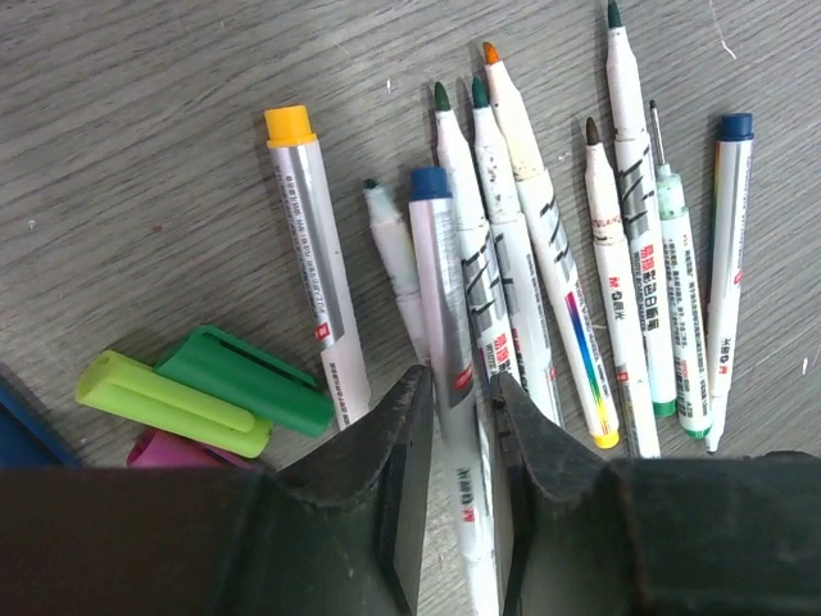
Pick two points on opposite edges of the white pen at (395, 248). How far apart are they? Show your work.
Real span ~ 4.4 cm
Opposite edges: (372, 179), (426, 341)
Span in the image = sqrt((426 - 372)**2 + (341 - 179)**2) = 171 px
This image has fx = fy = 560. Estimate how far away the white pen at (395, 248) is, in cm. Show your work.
Depth = focal length * real span / span in the image = 560 * 4.4 / 171 = 14.4 cm
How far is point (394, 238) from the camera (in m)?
0.137
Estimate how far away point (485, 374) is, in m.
0.160
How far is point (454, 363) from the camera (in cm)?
14.4
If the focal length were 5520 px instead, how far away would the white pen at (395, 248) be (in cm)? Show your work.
Depth = focal length * real span / span in the image = 5520 * 4.4 / 171 = 142.0 cm
